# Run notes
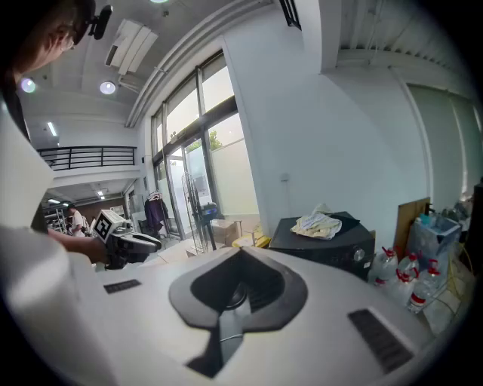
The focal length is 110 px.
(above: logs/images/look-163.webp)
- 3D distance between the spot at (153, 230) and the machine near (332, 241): 4.3 m.
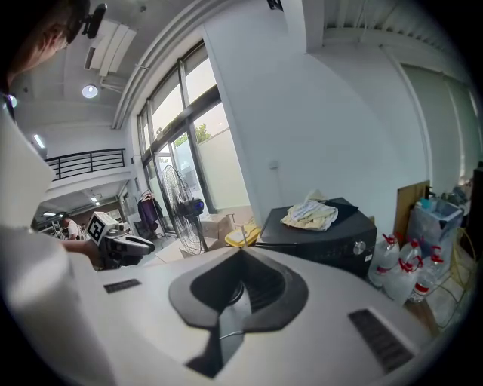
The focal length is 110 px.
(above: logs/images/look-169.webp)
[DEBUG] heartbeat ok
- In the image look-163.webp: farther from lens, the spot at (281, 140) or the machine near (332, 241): The spot at (281, 140).
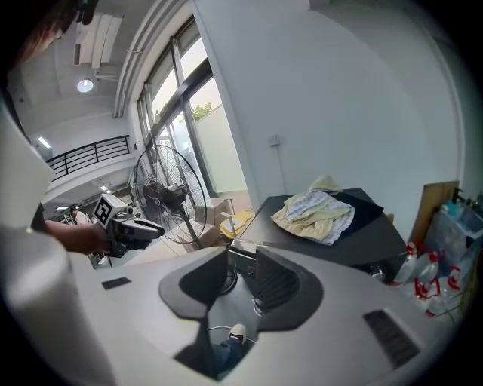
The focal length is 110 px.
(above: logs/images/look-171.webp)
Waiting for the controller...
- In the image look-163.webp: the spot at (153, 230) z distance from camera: 3.0 m.
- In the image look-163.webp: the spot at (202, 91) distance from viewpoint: 2.0 m.
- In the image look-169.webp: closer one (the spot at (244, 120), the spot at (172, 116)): The spot at (244, 120).
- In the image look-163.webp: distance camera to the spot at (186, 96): 2.3 m.
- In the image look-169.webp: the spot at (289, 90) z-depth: 0.9 m.
